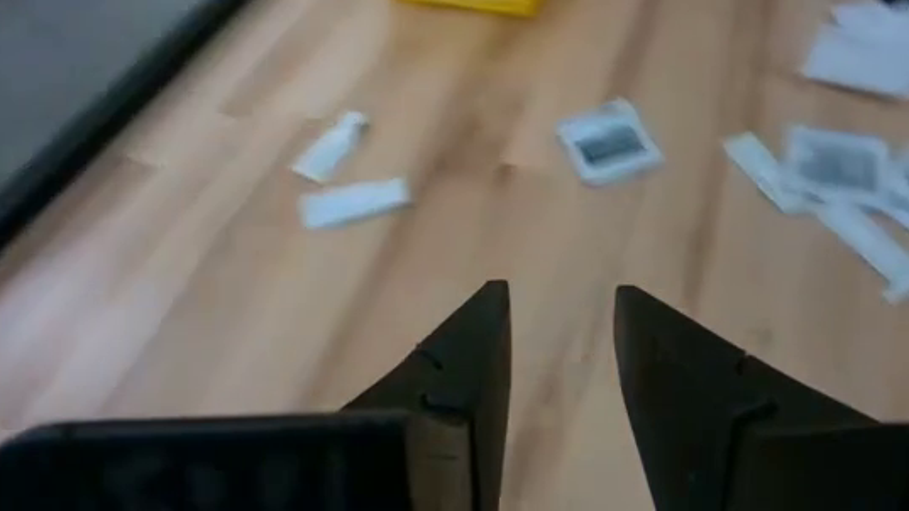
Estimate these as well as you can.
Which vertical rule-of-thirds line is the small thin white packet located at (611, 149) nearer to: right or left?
Right
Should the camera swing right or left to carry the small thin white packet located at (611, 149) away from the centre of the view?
Left
